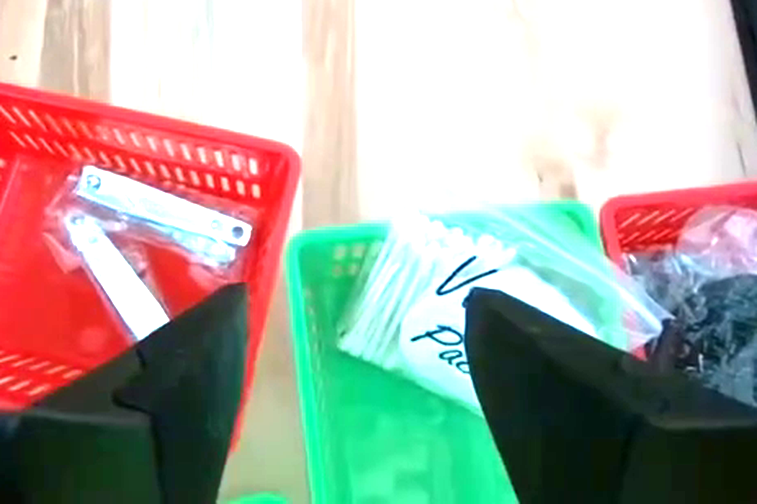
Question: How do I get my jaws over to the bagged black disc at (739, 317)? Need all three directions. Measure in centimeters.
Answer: 15.3 cm right / 5.0 cm down / 7.6 cm forward

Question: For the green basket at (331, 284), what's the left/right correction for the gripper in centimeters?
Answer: 0.1 cm left

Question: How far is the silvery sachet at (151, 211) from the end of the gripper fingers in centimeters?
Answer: 15.3 cm

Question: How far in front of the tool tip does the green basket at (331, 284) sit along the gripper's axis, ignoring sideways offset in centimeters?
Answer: 9.6 cm

